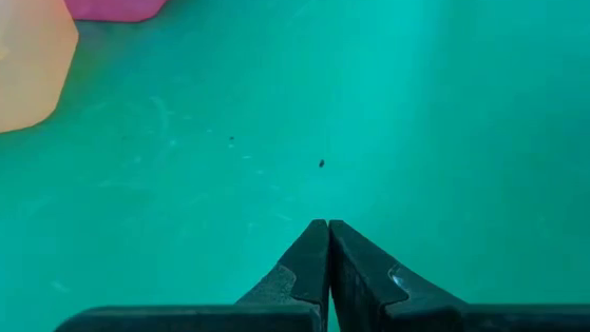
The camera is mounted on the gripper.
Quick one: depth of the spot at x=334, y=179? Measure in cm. 16.8 cm
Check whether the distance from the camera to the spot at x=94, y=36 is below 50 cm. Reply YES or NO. YES
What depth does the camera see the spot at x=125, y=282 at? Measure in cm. 14.3 cm
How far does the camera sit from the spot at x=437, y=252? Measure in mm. 140 mm
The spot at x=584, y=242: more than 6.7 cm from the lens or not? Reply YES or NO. YES
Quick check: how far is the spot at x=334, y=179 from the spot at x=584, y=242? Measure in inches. 4.2 in
